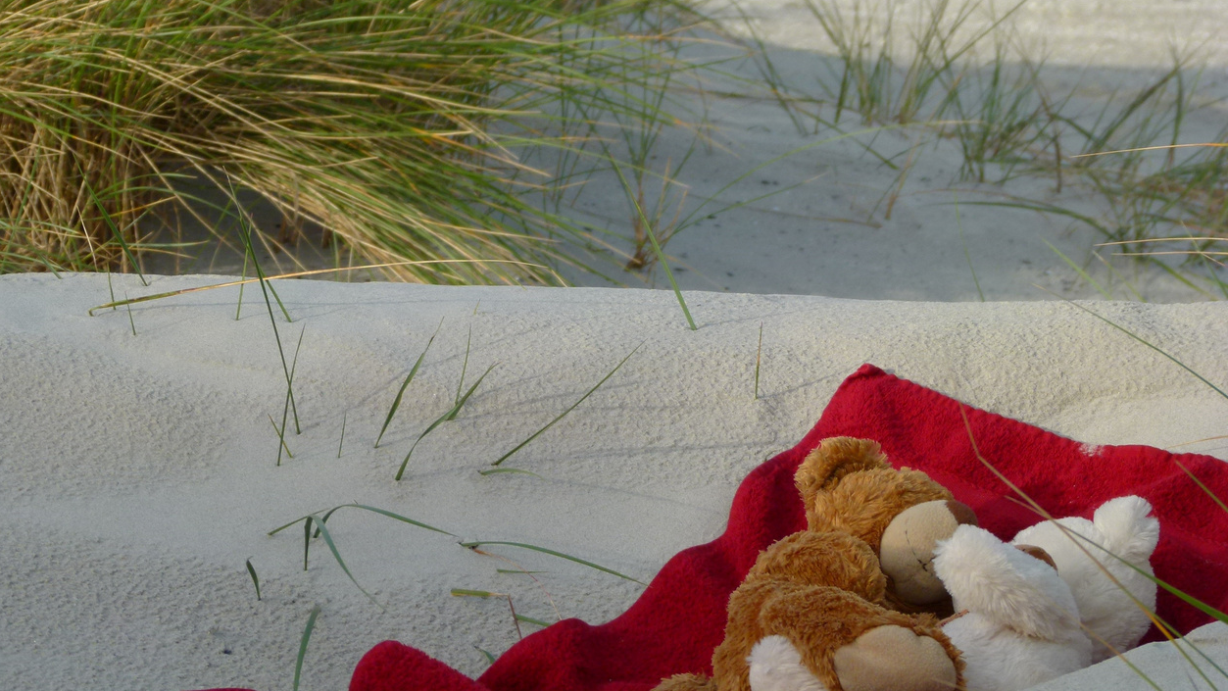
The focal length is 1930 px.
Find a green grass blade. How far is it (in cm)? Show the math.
Position in the image: (353, 505)
Edges: (272, 527), (452, 536)
Size in the image = √((452 - 272)² + (536 - 527)²) = 180 px
Actual size ≈ 11.2 cm
Distance = focal length × actual size / size in the image = 1930 × 11.2 / 180 = 120.1 cm
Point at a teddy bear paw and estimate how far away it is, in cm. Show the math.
Position in the image: (895, 666)
Edges: (832, 659), (957, 675)
Size in the image = √((957 - 832)² + (675 - 659)²) = 126 px
Actual size ≈ 6.4 cm
Distance = focal length × actual size / size in the image = 1930 × 6.4 / 126 = 98.0 cm
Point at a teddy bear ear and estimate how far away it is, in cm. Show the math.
Position in the image: (836, 464)
Edges: (797, 482), (878, 444)
Size in the image = √((878 - 797)² + (482 - 444)²) = 89 px
Actual size ≈ 5.3 cm
Distance = focal length × actual size / size in the image = 1930 × 5.3 / 89 = 114.9 cm
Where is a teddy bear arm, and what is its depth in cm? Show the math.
Position in the image: (864, 647)
Edges: (763, 607), (960, 687)
Size in the image = √((960 - 763)² + (687 - 607)²) = 213 px
Actual size ≈ 10.8 cm
Distance = focal length × actual size / size in the image = 1930 × 10.8 / 213 = 97.9 cm
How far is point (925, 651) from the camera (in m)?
0.976
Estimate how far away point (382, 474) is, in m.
1.268
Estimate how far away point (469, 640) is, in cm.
115.9
